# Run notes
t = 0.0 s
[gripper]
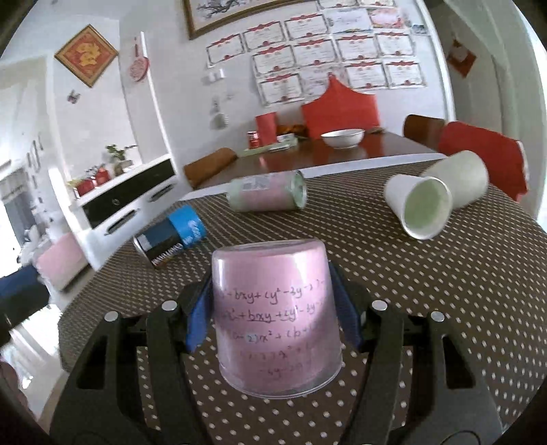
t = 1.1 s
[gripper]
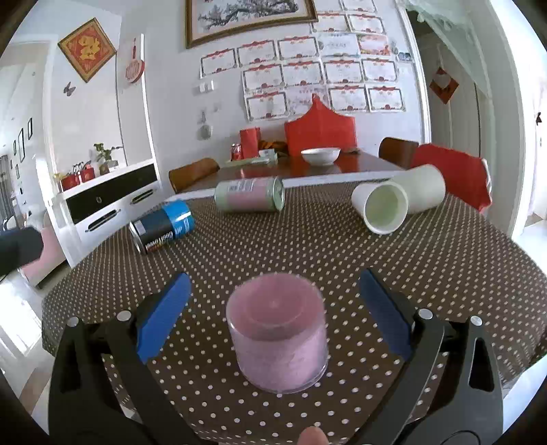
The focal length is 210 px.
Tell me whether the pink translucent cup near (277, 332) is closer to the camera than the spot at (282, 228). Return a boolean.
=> True
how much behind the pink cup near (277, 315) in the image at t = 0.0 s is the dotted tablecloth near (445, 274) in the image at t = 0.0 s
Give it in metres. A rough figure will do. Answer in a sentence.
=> The depth gap between the pink cup near (277, 315) in the image at t = 0.0 s and the farther dotted tablecloth near (445, 274) in the image at t = 0.0 s is 0.08 metres.
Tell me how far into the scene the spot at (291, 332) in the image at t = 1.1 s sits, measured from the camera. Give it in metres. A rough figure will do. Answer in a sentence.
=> The spot at (291, 332) in the image at t = 1.1 s sits 0.09 metres from the camera.
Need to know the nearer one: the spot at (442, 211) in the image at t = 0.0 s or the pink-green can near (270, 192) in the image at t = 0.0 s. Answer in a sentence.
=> When the spot at (442, 211) in the image at t = 0.0 s and the pink-green can near (270, 192) in the image at t = 0.0 s are compared by distance to the camera, the closer is the spot at (442, 211) in the image at t = 0.0 s.
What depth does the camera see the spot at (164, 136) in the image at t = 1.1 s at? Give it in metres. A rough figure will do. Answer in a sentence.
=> Along the camera's viewing axis, the spot at (164, 136) in the image at t = 1.1 s is 1.47 metres out.
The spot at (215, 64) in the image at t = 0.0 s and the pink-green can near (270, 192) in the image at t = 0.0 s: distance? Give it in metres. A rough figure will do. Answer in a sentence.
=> From the spot at (215, 64) in the image at t = 0.0 s to the pink-green can near (270, 192) in the image at t = 0.0 s it is 1.36 metres.
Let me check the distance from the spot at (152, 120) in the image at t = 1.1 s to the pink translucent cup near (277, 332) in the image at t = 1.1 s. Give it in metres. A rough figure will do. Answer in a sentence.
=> The 3D distance between the spot at (152, 120) in the image at t = 1.1 s and the pink translucent cup near (277, 332) in the image at t = 1.1 s comes to 1.86 metres.
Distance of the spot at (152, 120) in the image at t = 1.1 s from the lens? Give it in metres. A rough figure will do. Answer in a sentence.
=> The range from the camera to the spot at (152, 120) in the image at t = 1.1 s is 1.42 metres.
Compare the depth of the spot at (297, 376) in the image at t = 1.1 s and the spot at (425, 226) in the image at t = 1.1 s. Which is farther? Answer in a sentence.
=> Between the spot at (297, 376) in the image at t = 1.1 s and the spot at (425, 226) in the image at t = 1.1 s, the greater distance from the camera belongs to the spot at (425, 226) in the image at t = 1.1 s.
